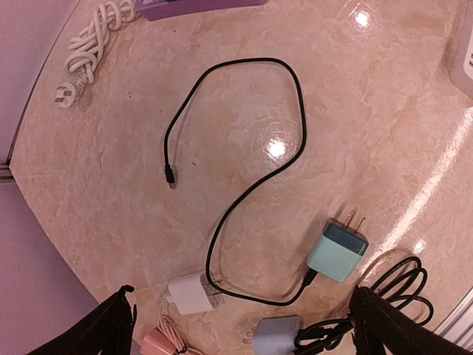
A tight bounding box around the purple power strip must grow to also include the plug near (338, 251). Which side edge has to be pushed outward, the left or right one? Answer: Right.
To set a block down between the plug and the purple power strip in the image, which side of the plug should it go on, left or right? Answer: Left.
